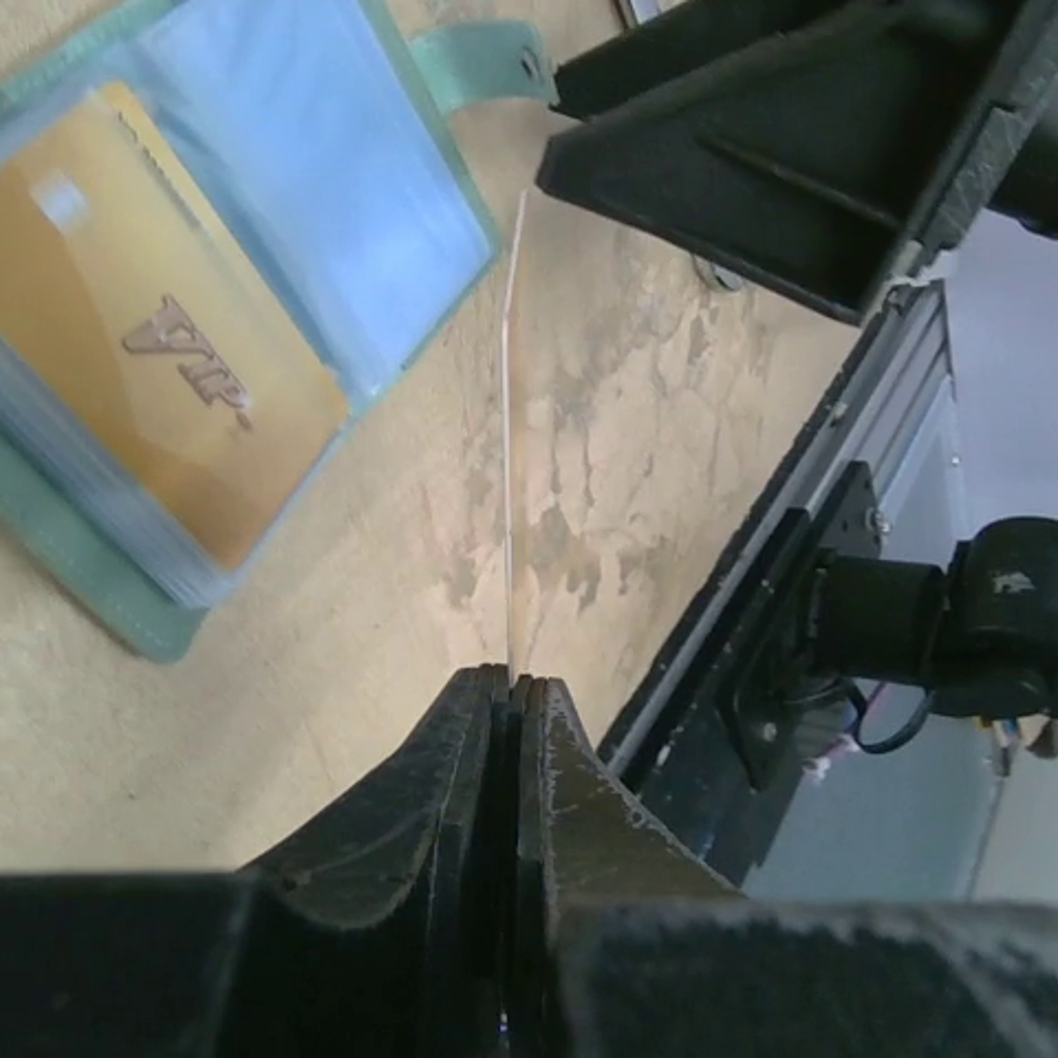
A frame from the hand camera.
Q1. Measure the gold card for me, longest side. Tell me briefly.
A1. About 85 millimetres, I think.

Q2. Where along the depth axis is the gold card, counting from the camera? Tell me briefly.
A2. The gold card sits about 175 millimetres away.

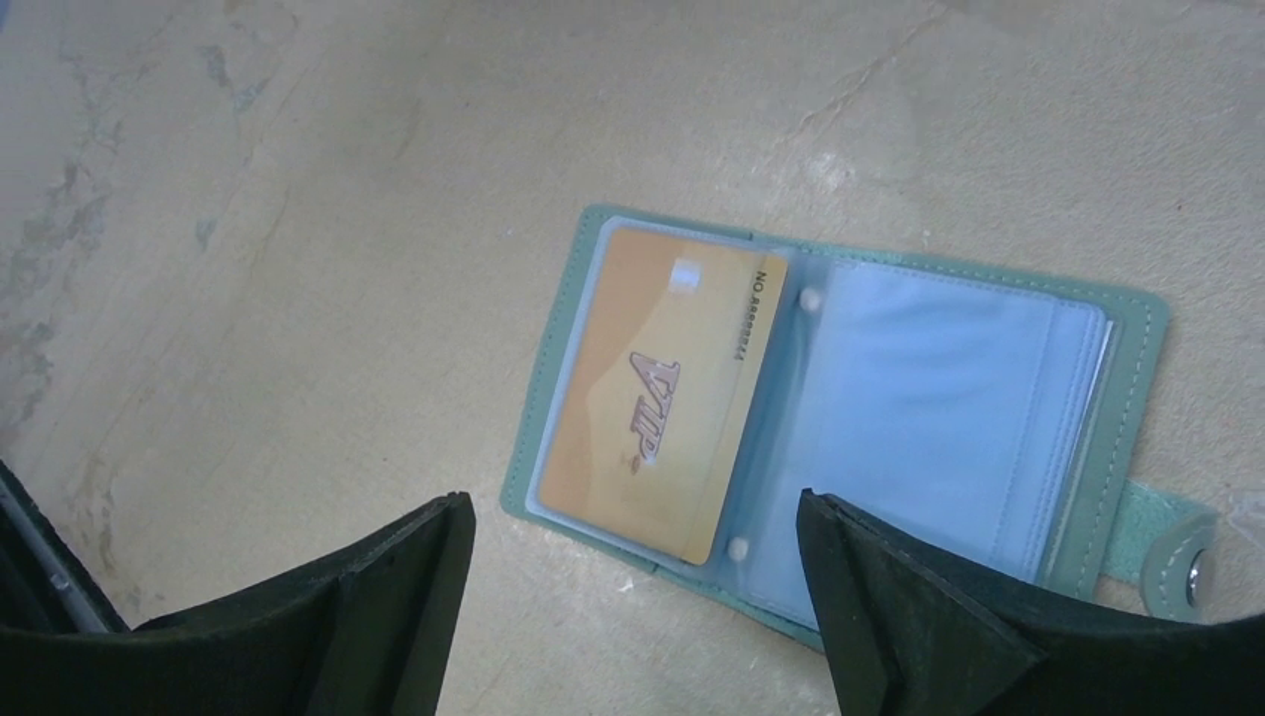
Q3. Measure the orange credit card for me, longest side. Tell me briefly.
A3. About 85 millimetres, I think.

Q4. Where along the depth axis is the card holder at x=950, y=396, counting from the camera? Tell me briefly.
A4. The card holder at x=950, y=396 sits about 156 millimetres away.

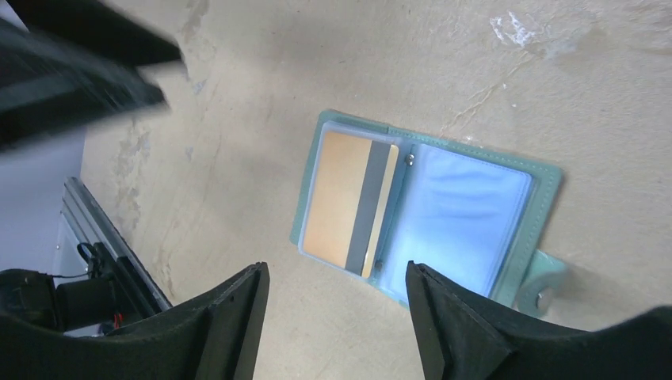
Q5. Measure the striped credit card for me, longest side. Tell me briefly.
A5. About 84 millimetres, I think.

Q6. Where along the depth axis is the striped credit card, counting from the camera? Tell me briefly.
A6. The striped credit card sits about 216 millimetres away.

